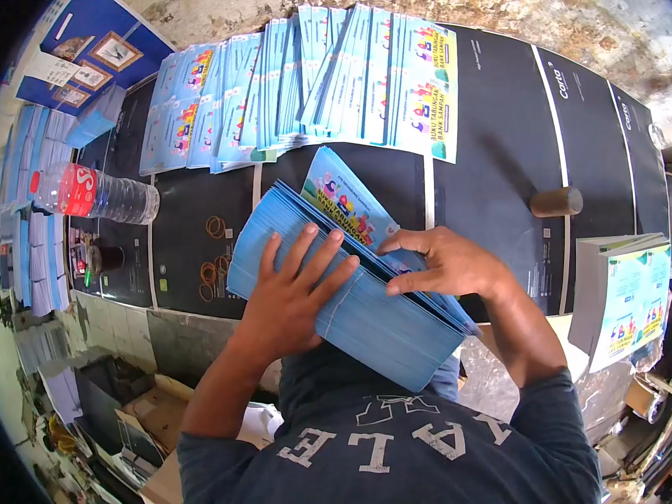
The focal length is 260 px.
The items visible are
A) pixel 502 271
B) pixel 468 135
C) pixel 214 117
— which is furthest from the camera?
pixel 214 117

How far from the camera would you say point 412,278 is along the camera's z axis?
0.890 feet

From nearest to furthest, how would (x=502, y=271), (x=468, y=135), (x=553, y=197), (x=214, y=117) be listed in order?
(x=502, y=271) < (x=553, y=197) < (x=468, y=135) < (x=214, y=117)

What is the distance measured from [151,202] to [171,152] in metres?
0.112

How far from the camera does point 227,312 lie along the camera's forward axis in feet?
1.469

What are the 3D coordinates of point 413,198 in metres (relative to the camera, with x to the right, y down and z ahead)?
(0.119, -0.083, 0.385)

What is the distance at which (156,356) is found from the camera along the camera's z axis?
1478mm

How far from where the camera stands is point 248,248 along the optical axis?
318 mm

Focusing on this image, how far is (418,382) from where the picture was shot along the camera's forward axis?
0.301m

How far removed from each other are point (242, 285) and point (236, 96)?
33.9 centimetres

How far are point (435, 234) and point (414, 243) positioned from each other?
0.025 metres

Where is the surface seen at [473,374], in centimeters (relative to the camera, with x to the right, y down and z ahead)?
(71.5, 65.7, 111.7)

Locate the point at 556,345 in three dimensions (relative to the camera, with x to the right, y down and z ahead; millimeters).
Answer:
(293, 128, 236)

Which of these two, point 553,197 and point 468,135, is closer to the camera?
point 553,197

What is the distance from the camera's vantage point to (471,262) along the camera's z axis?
250 millimetres

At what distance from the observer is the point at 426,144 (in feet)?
1.173

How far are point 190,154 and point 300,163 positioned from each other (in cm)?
22.2

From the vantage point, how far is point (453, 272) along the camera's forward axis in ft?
0.840

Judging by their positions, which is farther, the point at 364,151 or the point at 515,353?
the point at 364,151

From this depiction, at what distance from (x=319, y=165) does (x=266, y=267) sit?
15.2 centimetres

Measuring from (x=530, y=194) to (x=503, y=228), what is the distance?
88mm

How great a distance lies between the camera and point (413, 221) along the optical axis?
1.272ft
